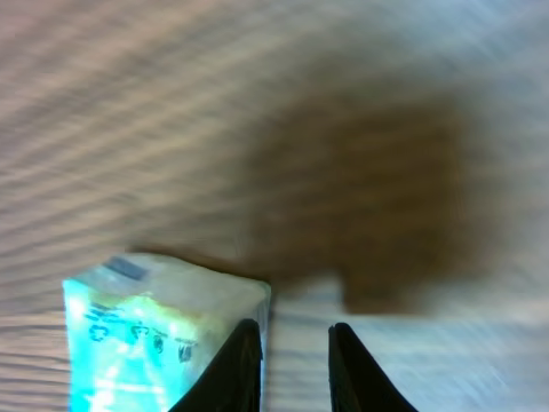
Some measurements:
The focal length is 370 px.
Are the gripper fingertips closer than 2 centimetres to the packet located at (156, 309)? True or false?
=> False
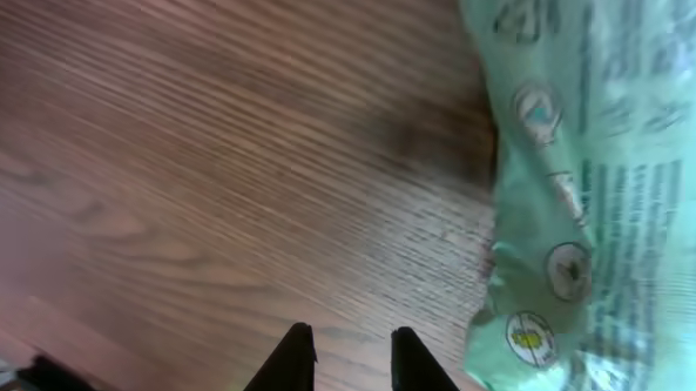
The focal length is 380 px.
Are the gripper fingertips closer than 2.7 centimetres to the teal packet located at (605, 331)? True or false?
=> False
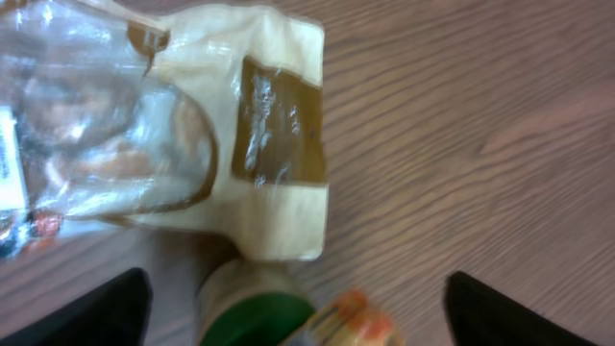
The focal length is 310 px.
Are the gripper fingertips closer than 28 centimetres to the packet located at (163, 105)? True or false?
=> True
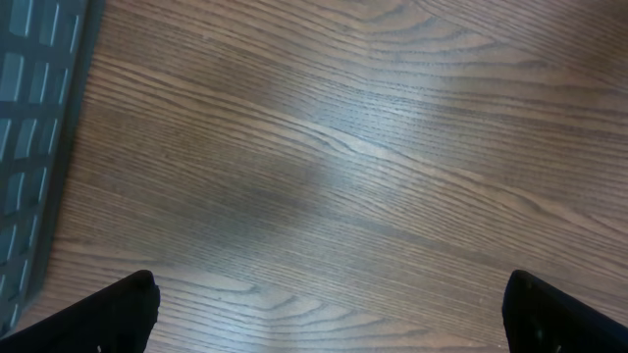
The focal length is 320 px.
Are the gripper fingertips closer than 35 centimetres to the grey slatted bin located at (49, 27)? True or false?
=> True
